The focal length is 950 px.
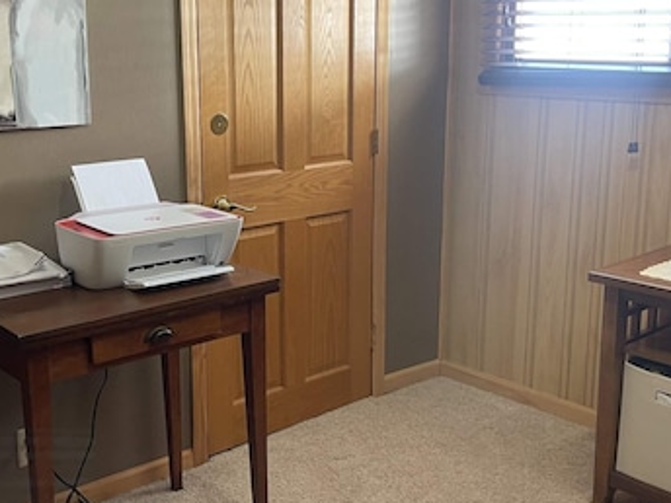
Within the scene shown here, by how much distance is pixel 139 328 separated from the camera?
226cm

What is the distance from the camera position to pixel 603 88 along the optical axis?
3.20m

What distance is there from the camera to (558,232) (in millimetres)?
3431

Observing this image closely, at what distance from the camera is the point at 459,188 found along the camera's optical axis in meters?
3.74

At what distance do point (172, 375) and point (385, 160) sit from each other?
117cm

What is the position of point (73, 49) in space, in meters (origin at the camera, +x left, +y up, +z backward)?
(0.72, 0.55, -2.58)

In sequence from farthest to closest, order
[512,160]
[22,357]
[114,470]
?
[512,160] → [114,470] → [22,357]

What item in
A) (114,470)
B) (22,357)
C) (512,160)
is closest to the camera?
(22,357)

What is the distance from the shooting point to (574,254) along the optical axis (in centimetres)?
340

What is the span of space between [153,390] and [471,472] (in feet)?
3.45

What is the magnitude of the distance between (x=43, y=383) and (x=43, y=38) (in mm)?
970

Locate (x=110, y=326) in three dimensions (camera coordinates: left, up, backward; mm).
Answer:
(520, -173, -2177)

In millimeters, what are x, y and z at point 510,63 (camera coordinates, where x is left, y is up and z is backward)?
(-636, 688, -3495)

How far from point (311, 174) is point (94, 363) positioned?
1.29m

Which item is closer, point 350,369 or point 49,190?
point 49,190

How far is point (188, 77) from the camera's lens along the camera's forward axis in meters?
2.85

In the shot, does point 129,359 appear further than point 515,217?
No

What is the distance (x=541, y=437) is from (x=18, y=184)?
1.95 meters

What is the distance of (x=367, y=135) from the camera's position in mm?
3432

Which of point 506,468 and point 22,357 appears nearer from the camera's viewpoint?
point 22,357

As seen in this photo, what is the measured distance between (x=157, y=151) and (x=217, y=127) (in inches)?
9.0

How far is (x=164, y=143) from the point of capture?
2.85m

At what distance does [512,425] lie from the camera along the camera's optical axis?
11.3ft
